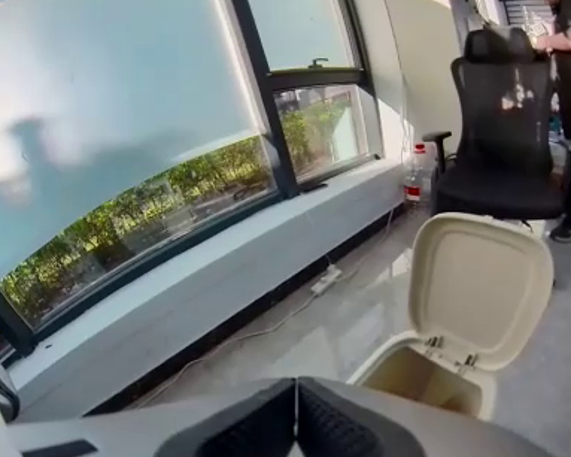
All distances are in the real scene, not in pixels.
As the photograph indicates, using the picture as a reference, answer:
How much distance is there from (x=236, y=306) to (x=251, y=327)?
0.129 m

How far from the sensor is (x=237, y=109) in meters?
1.160

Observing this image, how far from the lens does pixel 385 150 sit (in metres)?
1.663

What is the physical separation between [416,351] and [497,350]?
141 mm

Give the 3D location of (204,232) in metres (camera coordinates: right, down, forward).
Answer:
(-0.409, 0.013, 1.118)

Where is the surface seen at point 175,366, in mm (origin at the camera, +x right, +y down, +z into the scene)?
(-506, 598, 834)

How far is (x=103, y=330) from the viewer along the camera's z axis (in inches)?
25.90

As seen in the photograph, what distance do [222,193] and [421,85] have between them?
139.3 centimetres

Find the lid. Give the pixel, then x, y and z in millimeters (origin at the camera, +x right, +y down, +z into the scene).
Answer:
(482, 288), at (263, 72, 231)

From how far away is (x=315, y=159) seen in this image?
1552 mm

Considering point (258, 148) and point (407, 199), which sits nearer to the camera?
point (258, 148)

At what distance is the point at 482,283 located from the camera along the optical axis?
9.03 inches

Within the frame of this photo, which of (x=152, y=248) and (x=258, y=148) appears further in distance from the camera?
(x=258, y=148)

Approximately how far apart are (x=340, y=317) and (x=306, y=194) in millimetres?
722

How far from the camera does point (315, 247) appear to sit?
1157mm

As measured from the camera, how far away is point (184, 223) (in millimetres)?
1143

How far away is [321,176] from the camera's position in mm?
1480

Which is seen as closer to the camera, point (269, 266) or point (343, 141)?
point (269, 266)
